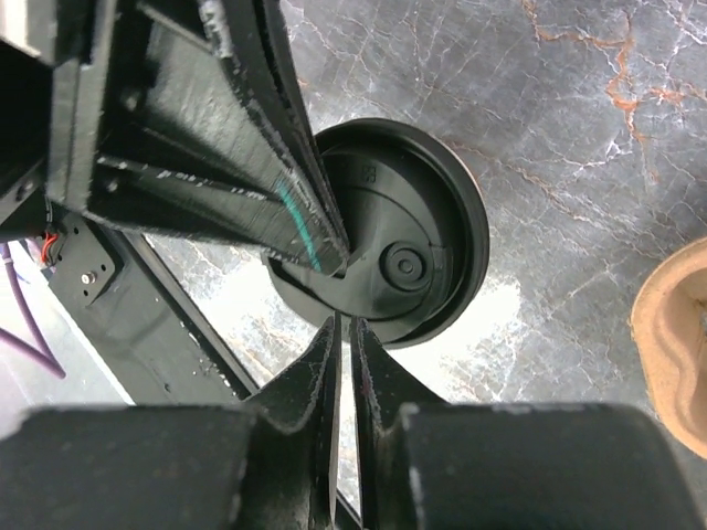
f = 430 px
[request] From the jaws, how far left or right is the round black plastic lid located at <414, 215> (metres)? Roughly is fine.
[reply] 0.02 m right.
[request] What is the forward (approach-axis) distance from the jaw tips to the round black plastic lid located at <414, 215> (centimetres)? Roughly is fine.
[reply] 2 cm.
